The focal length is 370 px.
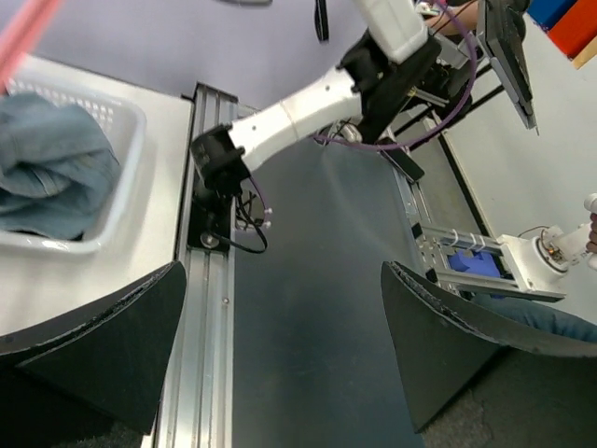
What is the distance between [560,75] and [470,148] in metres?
0.676

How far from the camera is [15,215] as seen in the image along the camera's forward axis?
41.0 cm

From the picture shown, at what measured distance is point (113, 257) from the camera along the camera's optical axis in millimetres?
519

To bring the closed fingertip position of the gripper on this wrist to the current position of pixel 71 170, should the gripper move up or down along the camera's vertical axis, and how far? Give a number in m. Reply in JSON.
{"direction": "up", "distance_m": 0.083}

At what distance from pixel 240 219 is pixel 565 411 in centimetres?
61.2

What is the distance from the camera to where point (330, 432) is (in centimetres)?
51.2

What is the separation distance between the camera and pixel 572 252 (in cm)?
82.4

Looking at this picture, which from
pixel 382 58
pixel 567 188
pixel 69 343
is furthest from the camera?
pixel 567 188

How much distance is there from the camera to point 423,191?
3.137 ft

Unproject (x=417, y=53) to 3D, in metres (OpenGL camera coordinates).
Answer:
(0.154, 0.222, -0.464)

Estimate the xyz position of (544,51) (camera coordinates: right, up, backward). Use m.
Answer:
(1.558, 1.108, -2.279)

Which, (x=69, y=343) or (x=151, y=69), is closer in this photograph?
(x=69, y=343)

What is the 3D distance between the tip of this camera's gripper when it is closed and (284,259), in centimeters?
49.7

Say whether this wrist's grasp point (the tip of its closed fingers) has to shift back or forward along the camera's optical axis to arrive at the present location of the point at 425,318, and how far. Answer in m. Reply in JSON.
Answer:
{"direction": "back", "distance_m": 0.049}

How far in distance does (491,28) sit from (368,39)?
0.770 feet

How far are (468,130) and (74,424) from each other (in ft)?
10.002

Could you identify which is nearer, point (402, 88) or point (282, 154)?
point (402, 88)

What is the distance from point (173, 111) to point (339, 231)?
411 mm

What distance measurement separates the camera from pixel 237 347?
0.523 meters

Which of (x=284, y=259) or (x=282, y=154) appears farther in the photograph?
(x=282, y=154)

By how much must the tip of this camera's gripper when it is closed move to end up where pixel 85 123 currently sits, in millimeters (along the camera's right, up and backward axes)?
(-234, 135, -261)

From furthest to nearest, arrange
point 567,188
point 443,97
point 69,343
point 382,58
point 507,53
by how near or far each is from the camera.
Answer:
point 567,188 > point 443,97 > point 507,53 > point 382,58 > point 69,343

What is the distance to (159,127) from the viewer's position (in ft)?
2.274

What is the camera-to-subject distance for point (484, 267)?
0.874m

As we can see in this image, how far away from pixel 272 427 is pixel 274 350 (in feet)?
0.339

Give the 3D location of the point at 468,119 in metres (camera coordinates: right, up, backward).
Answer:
(1.288, 0.809, -2.724)

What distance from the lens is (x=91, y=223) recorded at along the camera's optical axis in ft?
1.660
